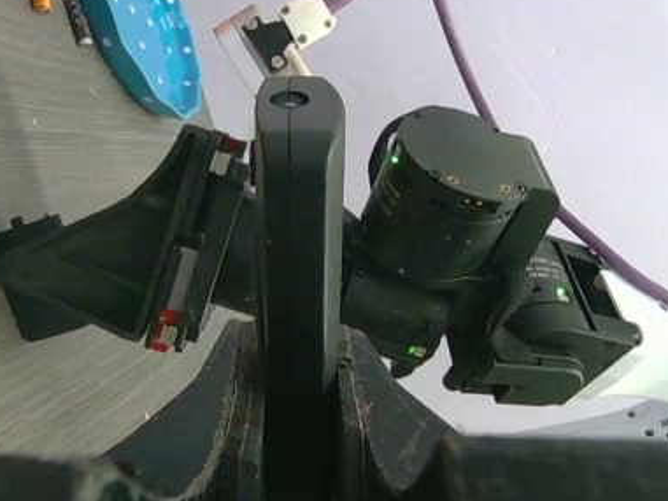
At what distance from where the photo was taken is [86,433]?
36.1 cm

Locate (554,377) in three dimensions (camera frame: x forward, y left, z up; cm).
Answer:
(31.3, -10.0, -5.8)

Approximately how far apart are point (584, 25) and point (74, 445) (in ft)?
2.218

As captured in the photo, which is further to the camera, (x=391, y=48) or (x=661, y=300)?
(x=391, y=48)

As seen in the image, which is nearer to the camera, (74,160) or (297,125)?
(297,125)

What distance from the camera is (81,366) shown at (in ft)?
1.228

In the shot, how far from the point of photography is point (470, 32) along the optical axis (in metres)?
0.774

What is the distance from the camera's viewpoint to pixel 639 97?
0.763 meters

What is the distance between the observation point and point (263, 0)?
79.2cm

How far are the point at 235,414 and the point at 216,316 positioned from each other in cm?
52.4

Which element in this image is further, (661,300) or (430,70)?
(430,70)

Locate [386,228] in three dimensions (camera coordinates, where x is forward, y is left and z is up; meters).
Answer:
(0.275, -0.021, 0.009)

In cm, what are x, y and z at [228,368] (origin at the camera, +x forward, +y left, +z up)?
(11.2, 1.7, -1.9)

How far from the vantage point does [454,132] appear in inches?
10.61

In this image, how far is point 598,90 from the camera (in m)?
0.767

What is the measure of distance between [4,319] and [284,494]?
255 mm

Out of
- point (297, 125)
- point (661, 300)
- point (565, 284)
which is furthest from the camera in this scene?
point (661, 300)

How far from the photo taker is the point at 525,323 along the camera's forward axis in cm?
31.3

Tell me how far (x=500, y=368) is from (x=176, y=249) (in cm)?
15.1

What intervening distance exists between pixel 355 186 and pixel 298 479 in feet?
2.286

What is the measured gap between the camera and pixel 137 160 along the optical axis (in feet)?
1.744

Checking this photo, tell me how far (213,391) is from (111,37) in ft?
1.520

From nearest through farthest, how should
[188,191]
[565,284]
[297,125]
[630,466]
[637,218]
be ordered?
1. [630,466]
2. [297,125]
3. [188,191]
4. [565,284]
5. [637,218]
